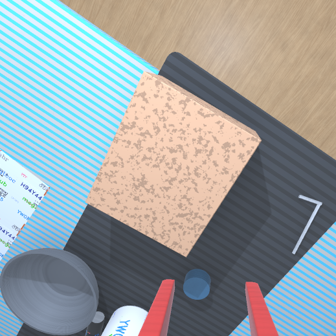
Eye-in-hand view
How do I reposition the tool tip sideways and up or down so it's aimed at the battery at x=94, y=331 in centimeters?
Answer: left by 16.3 centimeters; down by 22.5 centimeters
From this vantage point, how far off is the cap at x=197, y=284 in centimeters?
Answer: 33.1 centimeters
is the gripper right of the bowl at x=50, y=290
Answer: yep
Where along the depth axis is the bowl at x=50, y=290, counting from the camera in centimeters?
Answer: 37.1 centimeters
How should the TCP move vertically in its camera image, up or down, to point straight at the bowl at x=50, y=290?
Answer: down
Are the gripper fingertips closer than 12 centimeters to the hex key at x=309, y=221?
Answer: nope
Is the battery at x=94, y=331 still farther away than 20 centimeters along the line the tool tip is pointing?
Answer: nope
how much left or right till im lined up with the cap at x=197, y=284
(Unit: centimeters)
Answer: left by 1.8 centimeters
